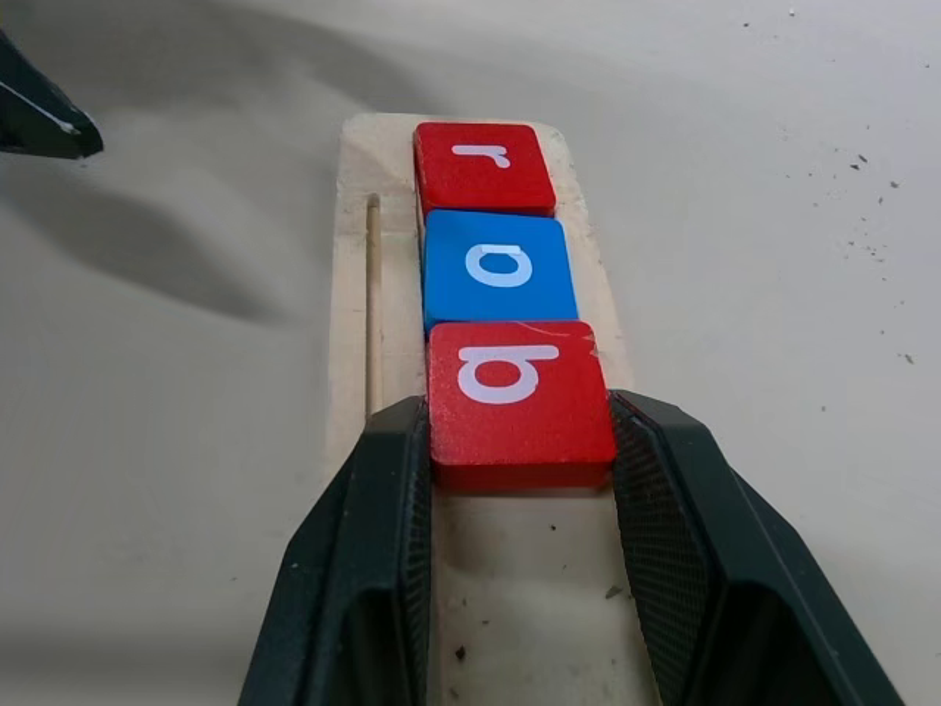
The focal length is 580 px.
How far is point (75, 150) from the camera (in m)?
0.08
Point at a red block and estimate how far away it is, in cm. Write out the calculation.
Location: (518, 396)
Opposite edges: (430, 409), (606, 400)
Size in the image = sqrt((606 - 430)**2 + (409 - 400)**2) = 176 px
Actual size ~ 2.8 cm
Distance from the camera = focal length * actual size / size in the image = 580 * 2.8 / 176 = 9.2 cm
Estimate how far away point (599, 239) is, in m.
0.14
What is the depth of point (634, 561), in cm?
8.4
